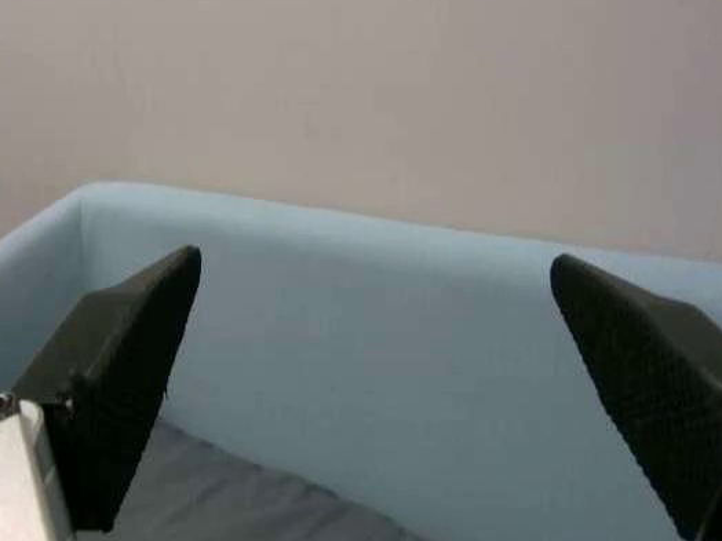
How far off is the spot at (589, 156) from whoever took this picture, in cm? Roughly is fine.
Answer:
66 cm, roughly.
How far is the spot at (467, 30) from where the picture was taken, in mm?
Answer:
Around 694 mm.
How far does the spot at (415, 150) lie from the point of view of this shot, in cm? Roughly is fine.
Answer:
Roughly 75 cm from the viewpoint.
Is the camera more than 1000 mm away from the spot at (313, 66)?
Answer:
no
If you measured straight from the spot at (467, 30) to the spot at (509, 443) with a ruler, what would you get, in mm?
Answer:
It's about 480 mm.
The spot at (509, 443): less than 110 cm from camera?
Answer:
yes
